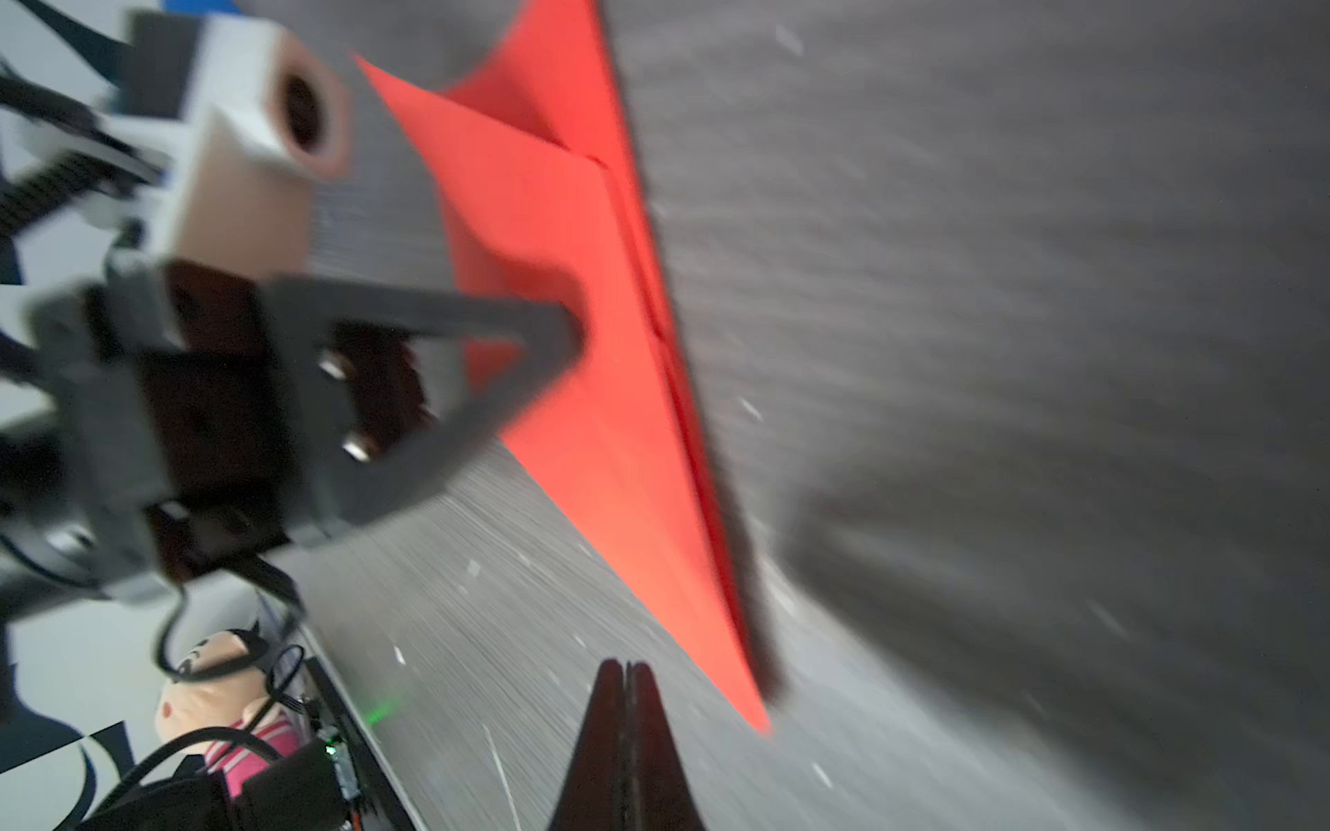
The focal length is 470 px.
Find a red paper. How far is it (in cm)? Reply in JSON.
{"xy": [524, 143], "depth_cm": 13.3}
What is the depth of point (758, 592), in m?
0.114
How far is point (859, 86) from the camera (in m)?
0.084
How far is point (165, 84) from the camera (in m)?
0.126
